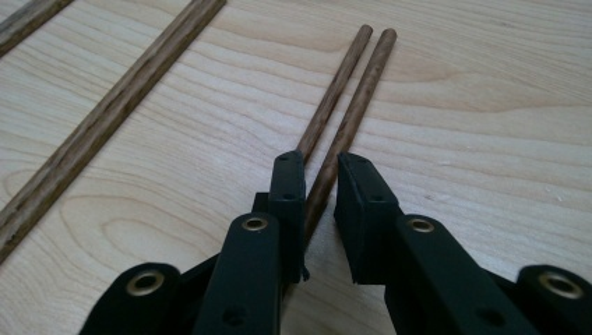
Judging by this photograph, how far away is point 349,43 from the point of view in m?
0.16

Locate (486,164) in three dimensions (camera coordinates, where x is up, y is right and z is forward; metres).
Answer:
(0.001, 0.077, 0.122)

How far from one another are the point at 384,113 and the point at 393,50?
0.04m

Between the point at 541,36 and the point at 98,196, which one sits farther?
the point at 541,36

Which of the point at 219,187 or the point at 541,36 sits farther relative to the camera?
the point at 541,36

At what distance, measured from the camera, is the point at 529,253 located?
0.10 metres

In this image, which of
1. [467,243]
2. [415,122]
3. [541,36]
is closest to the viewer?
[467,243]

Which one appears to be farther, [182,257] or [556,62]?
[556,62]

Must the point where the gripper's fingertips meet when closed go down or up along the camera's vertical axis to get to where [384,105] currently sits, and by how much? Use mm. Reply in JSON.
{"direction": "up", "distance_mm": 34}

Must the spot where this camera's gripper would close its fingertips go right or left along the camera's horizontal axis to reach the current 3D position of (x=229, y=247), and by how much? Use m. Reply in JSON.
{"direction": "left", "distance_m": 0.022}

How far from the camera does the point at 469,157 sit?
12.3cm

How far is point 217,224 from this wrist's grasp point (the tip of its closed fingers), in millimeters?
41

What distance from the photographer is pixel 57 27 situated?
0.550 ft

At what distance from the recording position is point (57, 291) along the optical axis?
4.07 inches

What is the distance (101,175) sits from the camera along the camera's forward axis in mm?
124

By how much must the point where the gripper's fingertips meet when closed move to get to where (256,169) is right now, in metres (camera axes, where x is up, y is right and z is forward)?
(0.006, -0.025, 0.011)

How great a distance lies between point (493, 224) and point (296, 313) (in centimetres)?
7.8

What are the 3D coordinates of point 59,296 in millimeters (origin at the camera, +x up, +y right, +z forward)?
(-44, -80, 103)

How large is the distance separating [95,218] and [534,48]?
0.21 meters

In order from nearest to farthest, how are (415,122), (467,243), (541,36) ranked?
1. (467,243)
2. (415,122)
3. (541,36)

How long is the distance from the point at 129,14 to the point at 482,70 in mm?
191

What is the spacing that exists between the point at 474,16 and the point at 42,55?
0.757ft

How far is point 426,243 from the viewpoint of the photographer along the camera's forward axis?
0.06 meters

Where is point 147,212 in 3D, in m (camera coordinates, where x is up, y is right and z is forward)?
(-0.017, -0.057, 0.116)

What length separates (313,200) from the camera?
0.12 m

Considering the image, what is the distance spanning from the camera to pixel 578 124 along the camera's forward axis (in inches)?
5.09
